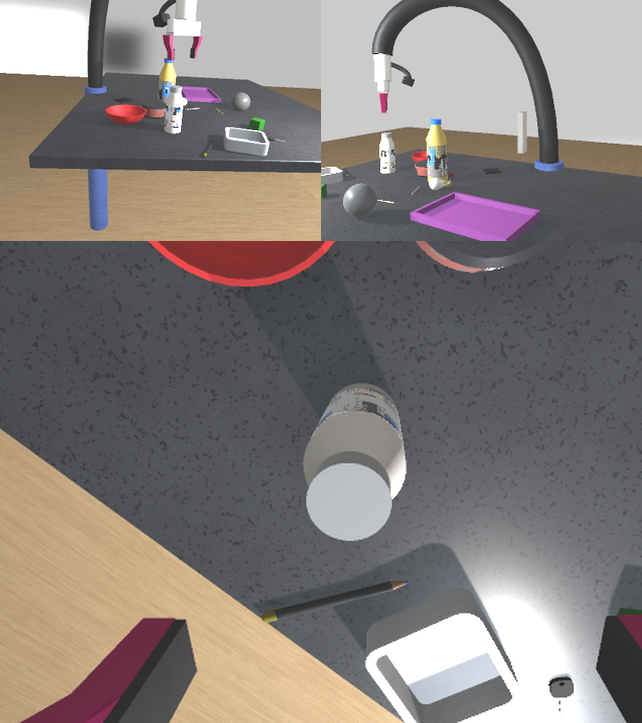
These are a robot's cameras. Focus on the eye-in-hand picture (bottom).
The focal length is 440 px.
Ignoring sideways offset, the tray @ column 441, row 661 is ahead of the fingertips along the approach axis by 7.4 in.
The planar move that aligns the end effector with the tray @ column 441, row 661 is 1.5 in right and 7.1 in down.
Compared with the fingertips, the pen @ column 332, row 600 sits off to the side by 1.6 in left.
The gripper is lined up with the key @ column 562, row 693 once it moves 5.2 in right and 8.3 in down.
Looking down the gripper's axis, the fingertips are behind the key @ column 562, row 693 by 7.4 in.
